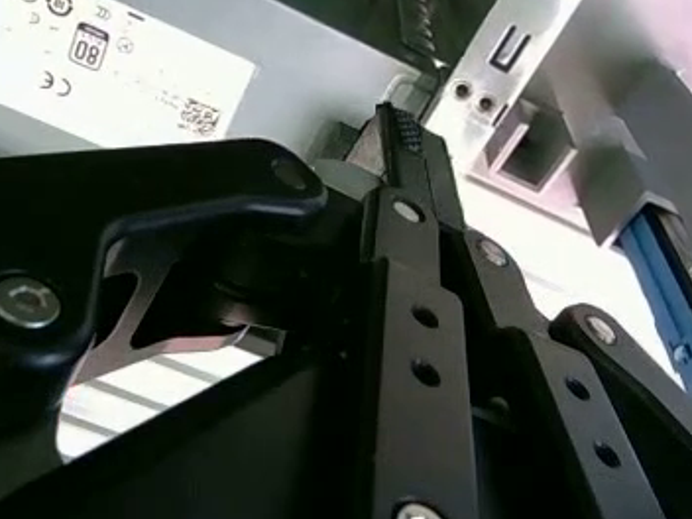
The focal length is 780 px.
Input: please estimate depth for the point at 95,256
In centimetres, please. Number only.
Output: 8.6
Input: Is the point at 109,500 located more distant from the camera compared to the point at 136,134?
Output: nope
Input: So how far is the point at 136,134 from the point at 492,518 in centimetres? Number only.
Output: 16.5
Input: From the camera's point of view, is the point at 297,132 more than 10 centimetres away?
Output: yep
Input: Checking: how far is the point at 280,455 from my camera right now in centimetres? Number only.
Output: 7.9
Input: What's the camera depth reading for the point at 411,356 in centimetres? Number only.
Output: 8.9
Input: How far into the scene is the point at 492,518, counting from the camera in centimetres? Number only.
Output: 8.3
